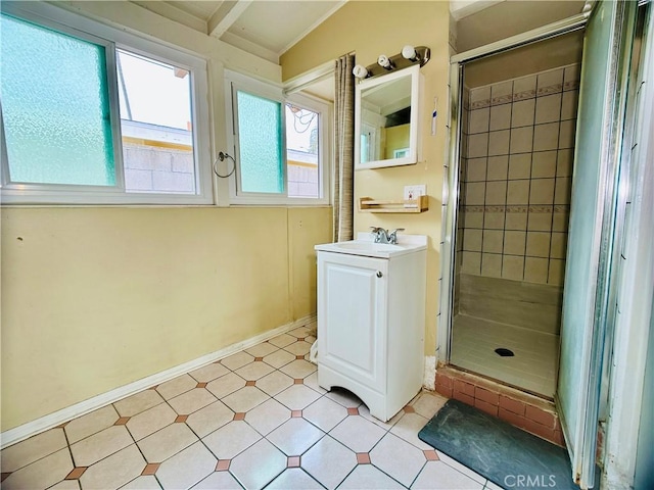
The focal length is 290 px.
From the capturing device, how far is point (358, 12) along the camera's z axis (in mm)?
1892

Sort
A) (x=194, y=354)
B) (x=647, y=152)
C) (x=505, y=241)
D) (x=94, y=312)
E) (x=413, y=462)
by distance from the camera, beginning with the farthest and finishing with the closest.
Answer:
1. (x=505, y=241)
2. (x=194, y=354)
3. (x=94, y=312)
4. (x=413, y=462)
5. (x=647, y=152)

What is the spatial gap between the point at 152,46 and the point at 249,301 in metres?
1.82

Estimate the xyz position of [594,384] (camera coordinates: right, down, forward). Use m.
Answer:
(0.89, 0.47, 0.96)

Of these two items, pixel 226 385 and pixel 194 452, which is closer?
pixel 194 452

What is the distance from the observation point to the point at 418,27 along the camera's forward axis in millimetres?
1638

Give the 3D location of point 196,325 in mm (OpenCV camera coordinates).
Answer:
(-918, 565, 2027)

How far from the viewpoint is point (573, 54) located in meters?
2.05

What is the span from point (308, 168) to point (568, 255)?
2094 millimetres

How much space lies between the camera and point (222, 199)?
2.10m

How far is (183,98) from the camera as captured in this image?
6.36ft

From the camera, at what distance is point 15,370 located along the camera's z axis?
4.55 ft

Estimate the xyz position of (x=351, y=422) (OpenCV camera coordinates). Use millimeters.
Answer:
(126, 931, 1512)

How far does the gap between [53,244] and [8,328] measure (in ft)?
1.40

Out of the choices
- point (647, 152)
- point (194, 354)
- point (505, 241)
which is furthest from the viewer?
point (505, 241)

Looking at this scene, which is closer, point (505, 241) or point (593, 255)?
point (593, 255)

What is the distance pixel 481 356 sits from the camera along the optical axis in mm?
1988

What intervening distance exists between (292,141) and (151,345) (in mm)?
1947

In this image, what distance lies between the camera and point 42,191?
1444 mm

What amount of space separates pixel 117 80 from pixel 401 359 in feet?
7.33

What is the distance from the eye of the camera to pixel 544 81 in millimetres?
2314

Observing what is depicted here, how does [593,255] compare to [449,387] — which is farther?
[449,387]

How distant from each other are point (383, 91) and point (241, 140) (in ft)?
3.65
